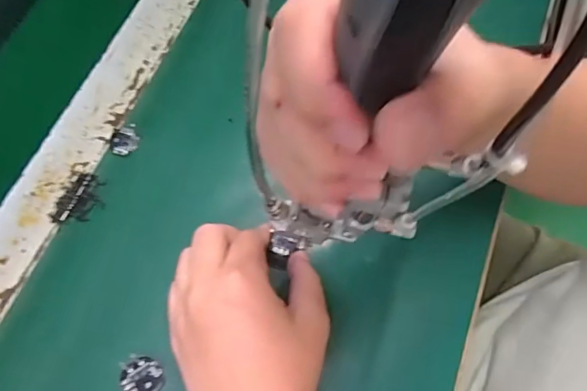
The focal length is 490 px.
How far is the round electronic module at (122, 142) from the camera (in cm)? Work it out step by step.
Edges: (108, 141), (140, 140)
Actual size ≈ 2.5 cm
Apparent size = √((140 − 108)² + (141 − 140)²) = 32 px
Distance from the camera = focal length × actual size ÷ apparent size = 490 × 2.5 ÷ 32 = 38.3 cm
